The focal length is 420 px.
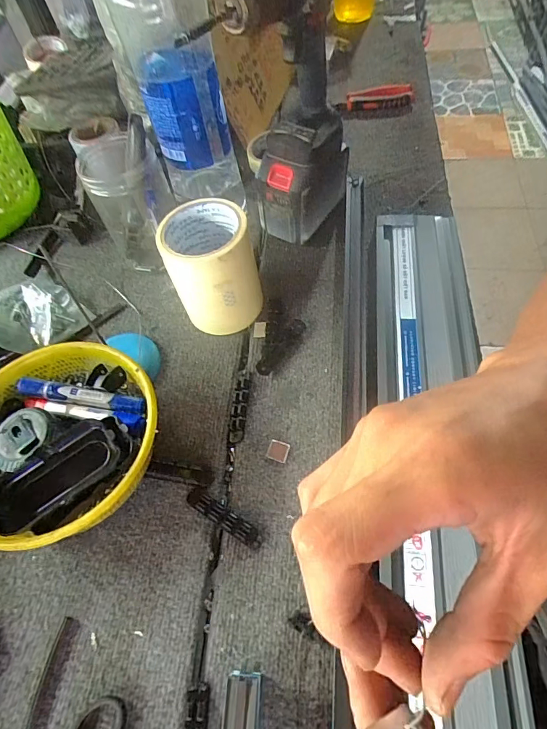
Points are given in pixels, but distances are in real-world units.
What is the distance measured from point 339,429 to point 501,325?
1554 mm

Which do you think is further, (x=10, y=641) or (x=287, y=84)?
(x=287, y=84)

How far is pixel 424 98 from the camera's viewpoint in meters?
0.711

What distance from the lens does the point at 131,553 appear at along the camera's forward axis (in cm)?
38.2

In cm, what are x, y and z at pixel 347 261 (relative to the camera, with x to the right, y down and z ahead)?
(9.6, -13.4, 55.0)

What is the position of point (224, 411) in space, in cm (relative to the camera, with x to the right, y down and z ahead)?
(-5.2, 5.0, 44.7)

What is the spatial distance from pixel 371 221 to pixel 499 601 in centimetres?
52.4

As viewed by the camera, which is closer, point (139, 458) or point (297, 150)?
point (139, 458)

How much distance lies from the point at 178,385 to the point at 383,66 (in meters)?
0.717

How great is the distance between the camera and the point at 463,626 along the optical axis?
139 mm

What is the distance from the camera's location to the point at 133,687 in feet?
1.083

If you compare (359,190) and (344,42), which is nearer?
(359,190)

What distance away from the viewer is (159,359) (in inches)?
19.13

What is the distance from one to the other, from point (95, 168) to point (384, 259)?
38.4 cm

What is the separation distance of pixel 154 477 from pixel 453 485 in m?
0.344

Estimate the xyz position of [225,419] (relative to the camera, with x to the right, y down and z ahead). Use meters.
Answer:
(-0.050, 0.058, 0.443)

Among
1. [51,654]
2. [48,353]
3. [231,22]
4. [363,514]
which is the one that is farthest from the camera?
[48,353]

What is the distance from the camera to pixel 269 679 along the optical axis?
329mm

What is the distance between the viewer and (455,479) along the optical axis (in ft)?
0.399

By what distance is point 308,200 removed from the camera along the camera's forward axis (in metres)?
0.505

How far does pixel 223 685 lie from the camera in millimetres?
328

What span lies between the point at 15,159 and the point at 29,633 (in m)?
0.561

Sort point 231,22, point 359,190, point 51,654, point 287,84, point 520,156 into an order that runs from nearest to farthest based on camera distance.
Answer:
point 231,22 → point 51,654 → point 359,190 → point 287,84 → point 520,156
